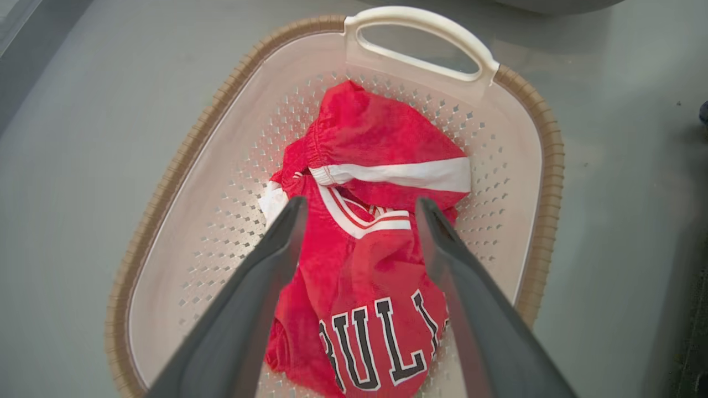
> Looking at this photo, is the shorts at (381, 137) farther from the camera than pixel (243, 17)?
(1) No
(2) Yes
1
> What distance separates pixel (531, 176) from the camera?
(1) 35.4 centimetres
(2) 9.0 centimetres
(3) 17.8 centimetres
3
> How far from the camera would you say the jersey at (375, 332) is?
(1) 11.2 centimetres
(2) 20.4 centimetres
2
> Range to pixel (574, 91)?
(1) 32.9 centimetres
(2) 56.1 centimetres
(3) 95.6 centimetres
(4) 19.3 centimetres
1
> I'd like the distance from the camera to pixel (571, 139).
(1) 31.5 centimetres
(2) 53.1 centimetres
1
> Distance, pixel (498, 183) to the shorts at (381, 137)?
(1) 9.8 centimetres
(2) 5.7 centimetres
1
